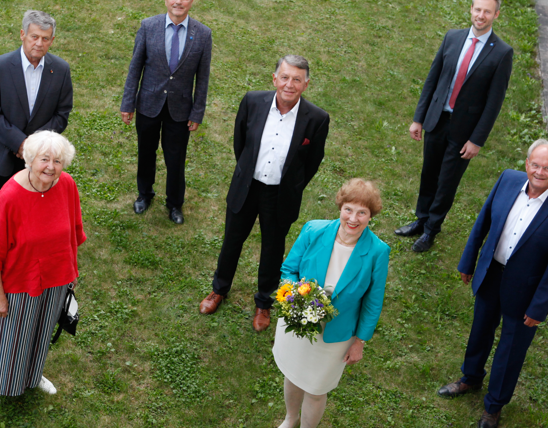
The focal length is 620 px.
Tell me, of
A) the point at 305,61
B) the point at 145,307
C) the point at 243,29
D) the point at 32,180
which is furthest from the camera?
the point at 243,29

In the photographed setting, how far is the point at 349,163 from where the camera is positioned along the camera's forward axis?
850 cm

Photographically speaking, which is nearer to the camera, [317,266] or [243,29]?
[317,266]

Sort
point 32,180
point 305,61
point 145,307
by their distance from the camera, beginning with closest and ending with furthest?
1. point 32,180
2. point 305,61
3. point 145,307

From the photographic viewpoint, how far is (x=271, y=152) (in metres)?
5.35

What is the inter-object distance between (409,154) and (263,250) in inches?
147

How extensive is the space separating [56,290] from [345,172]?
4.63 m

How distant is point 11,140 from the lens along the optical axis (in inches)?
213

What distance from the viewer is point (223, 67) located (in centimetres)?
994

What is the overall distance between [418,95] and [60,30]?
19.2 ft

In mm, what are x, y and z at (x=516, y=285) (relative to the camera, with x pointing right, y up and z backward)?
(1919, -565, -4969)

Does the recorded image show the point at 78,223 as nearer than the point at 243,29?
Yes

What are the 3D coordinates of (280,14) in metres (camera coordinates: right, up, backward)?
(0.11, 3.66, -11.46)

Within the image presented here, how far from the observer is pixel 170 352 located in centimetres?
564

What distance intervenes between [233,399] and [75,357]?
142cm

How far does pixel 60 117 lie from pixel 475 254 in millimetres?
3907

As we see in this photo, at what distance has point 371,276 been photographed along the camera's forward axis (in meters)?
4.28

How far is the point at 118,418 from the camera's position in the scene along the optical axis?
4.99 m

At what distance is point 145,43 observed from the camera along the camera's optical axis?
6382 millimetres

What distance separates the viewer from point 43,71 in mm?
5497

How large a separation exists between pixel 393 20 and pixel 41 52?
8128 millimetres

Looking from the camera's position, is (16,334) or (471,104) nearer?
(16,334)

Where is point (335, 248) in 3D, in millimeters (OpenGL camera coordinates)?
(427, -241, -4326)
